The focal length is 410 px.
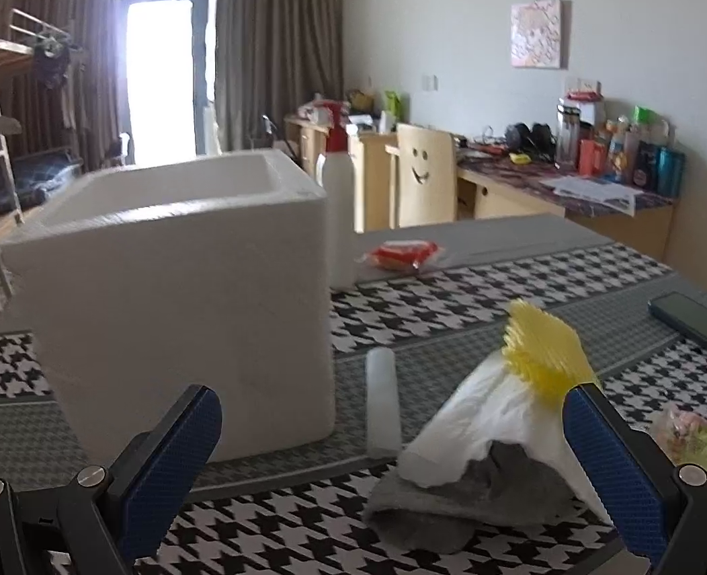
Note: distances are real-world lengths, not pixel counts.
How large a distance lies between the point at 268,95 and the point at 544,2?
2.748 metres

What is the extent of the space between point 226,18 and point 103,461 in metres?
3.848

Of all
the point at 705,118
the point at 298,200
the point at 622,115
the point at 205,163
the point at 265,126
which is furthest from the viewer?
the point at 265,126

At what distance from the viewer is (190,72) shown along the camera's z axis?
322.5 cm

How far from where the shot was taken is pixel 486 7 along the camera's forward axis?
1569 millimetres

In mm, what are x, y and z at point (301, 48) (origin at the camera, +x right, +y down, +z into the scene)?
(-523, -2183, 3339)

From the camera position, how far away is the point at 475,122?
188.4cm

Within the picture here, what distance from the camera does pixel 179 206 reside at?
0.180 metres

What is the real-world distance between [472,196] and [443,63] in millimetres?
1279

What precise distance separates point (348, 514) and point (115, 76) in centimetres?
390.3

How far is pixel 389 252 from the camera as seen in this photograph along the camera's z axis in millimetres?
495

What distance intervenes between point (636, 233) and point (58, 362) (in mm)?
1178

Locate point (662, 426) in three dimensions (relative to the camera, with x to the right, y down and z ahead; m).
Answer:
(0.205, 0.098, 0.211)

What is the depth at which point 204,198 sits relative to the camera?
31.4cm

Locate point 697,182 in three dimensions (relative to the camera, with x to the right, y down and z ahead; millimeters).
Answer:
(1016, -302, 884)

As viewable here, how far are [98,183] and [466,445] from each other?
0.310 m

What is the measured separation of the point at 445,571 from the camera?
0.561 ft

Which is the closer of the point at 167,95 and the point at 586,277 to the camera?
the point at 586,277

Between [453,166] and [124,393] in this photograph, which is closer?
[124,393]

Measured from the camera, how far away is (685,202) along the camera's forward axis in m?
0.941

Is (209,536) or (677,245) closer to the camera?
(209,536)

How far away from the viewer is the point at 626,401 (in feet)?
0.878

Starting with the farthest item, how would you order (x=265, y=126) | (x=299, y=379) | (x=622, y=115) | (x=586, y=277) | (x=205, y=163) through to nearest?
(x=265, y=126)
(x=622, y=115)
(x=586, y=277)
(x=205, y=163)
(x=299, y=379)
